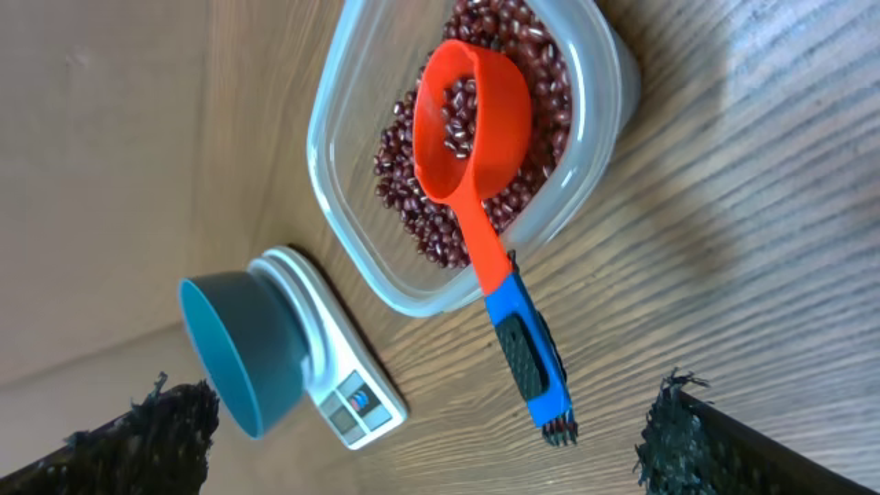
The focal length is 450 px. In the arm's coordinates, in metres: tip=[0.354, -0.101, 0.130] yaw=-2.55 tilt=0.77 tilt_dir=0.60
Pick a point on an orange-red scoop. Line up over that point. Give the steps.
Orange-red scoop: pixel (475, 180)
Spot straight below the gripper: (672, 229)
Gap right in the image ≈ -0.052 m
Gap up in the image ≈ 0.024 m
Image right, in the arm's axes = (cos(yaw), sin(yaw)) = (cos(-2.55), sin(-2.55)) = (-0.830, -0.558)
Image up, in the arm's axes = (-sin(yaw), cos(yaw)) = (0.558, -0.830)
Move = gap right × image right + gap up × image up = -0.052 × (-0.830, -0.558) + 0.024 × (0.558, -0.830) = (0.057, 0.009) m
New position = tip + move = (0.354, -0.101) + (0.057, 0.009) = (0.411, -0.092) m
Distance to move = √(0.057² + 0.009²) = 0.058 m
Lined up to begin with (within 0.02 m)? 0.058 ≥ 0.02, so no
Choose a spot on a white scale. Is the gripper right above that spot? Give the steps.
White scale: pixel (355, 398)
Spot straight below the gripper: (672, 229)
Gap right in the image ≈ -0.234 m
Gap up in the image ≈ -0.242 m
Image right, in the arm's axes = (cos(yaw), sin(yaw)) = (cos(-2.55), sin(-2.55)) = (-0.830, -0.558)
Image up, in the arm's axes = (-sin(yaw), cos(yaw)) = (0.558, -0.830)
Move = gap right × image right + gap up × image up = -0.234 × (-0.830, -0.558) + (-0.242) × (0.558, -0.830) = (0.059, 0.331) m
New position = tip + move = (0.354, -0.101) + (0.059, 0.331) = (0.413, 0.230) m
Distance to move = √(0.059² + 0.331²) = 0.336 m
Lined up (within 0.02 m)? 0.336 ≥ 0.02, so no
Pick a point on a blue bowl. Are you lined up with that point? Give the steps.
Blue bowl: pixel (242, 323)
Spot straight below the gripper: (672, 229)
Gap right in the image ≈ -0.280 m
Gap up in the image ≈ -0.143 m
Image right, in the arm's axes = (cos(yaw), sin(yaw)) = (cos(-2.55), sin(-2.55)) = (-0.830, -0.558)
Image up, in the arm's axes = (-sin(yaw), cos(yaw)) = (0.558, -0.830)
Move = gap right × image right + gap up × image up = -0.280 × (-0.830, -0.558) + (-0.143) × (0.558, -0.830) = (0.153, 0.275) m
New position = tip + move = (0.354, -0.101) + (0.153, 0.275) = (0.507, 0.174) m
Distance to move = √(0.153² + 0.275²) = 0.315 m
Lined up (within 0.02 m)? 0.315 ≥ 0.02, so no
